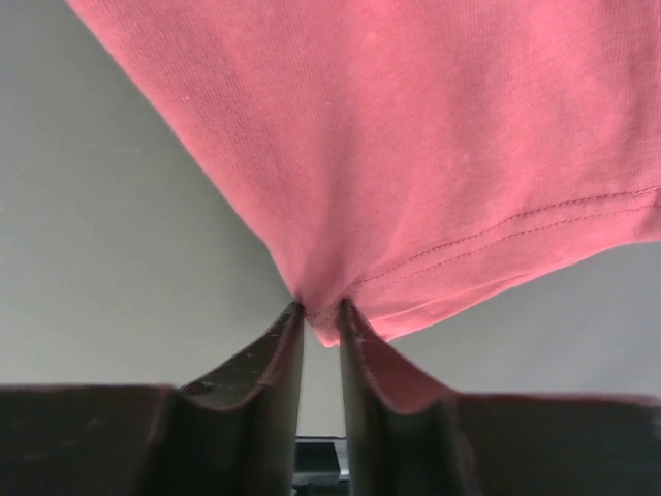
What's the distance to the point at column 659, row 348 from the camera position (cm)? Leave out the unit. Answer: 20.9
Give me the depth of the point at column 270, row 171. Answer in cm. Leave out the unit. Answer: 10.4
Could you estimate how far the fabric at column 413, row 155 is from the camera (cm)? Leave out the unit. Answer: 10.8
Identify the one closer to the camera: the point at column 149, row 24 or the point at column 111, row 353. Answer: point at column 149, row 24
Depth comparison between the point at column 209, row 167 and the point at column 492, row 298: which is farther? Answer: point at column 492, row 298
What's the depth to the point at column 250, row 260 (cm)? Leave out the unit. Answer: 13.3
